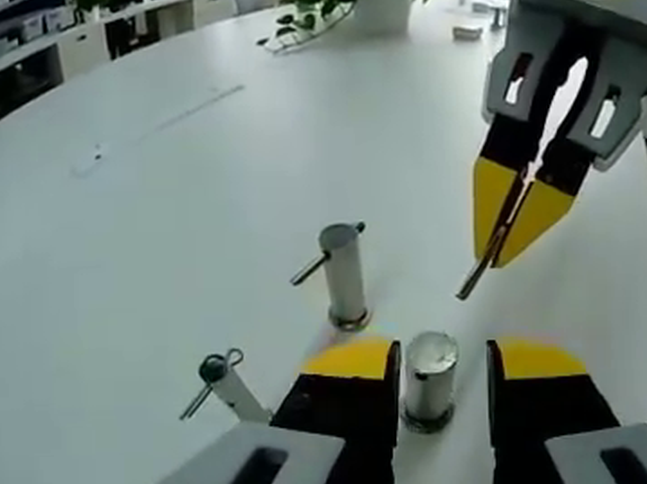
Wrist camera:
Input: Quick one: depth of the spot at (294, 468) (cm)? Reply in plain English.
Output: The camera sees the spot at (294, 468) at a depth of 6.0 cm.
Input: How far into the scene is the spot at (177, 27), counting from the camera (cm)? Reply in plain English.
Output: The spot at (177, 27) sits 289.3 cm from the camera.
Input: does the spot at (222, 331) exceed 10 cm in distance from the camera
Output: yes
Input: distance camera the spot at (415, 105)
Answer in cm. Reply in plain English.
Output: Along the camera's viewing axis, the spot at (415, 105) is 44.9 cm out.
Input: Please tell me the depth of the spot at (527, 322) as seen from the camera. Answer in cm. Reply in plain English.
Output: The spot at (527, 322) appears at a camera distance of 20.4 cm.
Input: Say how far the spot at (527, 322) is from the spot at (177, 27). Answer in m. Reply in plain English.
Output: Measured in 3D, the distance from the spot at (527, 322) to the spot at (177, 27) is 3.615 m.
